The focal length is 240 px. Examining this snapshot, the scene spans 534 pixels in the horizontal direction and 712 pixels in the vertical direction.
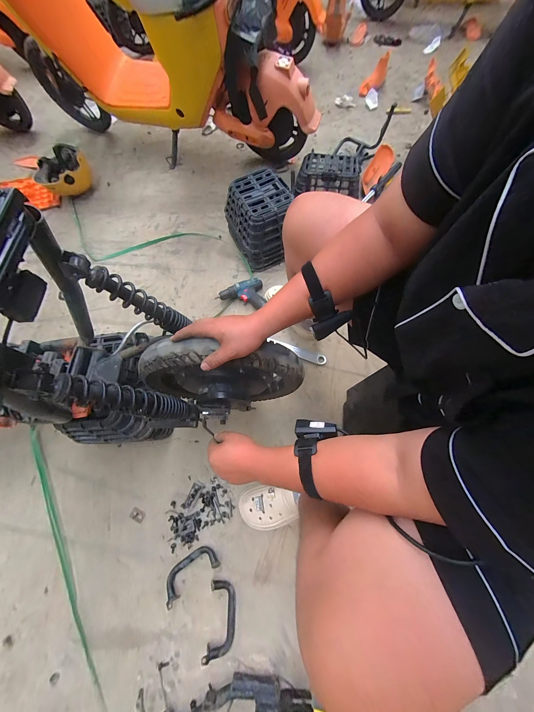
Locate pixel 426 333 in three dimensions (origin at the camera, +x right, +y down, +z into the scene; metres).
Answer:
(0.183, -0.026, 0.279)

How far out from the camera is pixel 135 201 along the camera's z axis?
124.1 cm

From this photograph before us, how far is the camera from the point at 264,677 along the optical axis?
0.56 meters

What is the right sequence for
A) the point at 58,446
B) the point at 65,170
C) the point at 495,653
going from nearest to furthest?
the point at 495,653, the point at 58,446, the point at 65,170

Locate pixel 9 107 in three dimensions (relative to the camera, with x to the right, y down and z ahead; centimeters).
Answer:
(-147.6, -142.9, 139.8)

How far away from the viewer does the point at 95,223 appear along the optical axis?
117.9cm

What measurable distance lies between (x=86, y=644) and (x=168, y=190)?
1.74 meters

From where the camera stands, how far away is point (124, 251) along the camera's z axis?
1.12 meters

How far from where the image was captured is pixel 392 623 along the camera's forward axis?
0.23 m

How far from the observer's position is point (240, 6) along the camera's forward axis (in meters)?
0.87

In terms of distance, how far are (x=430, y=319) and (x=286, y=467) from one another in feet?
0.90

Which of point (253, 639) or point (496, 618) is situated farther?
point (253, 639)

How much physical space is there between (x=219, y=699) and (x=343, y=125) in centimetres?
251.1

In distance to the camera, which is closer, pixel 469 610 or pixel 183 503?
pixel 469 610

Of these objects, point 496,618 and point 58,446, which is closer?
point 496,618

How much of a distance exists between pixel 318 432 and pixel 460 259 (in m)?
0.29

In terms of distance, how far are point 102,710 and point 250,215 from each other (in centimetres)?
142.9

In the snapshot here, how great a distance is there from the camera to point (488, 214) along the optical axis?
19.2cm

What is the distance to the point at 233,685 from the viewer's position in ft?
1.82

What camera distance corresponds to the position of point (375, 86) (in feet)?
5.25

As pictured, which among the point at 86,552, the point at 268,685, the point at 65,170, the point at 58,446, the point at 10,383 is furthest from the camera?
the point at 65,170

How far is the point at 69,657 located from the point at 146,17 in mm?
1899

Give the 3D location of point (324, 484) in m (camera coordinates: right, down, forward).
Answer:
(0.077, 0.172, 0.326)
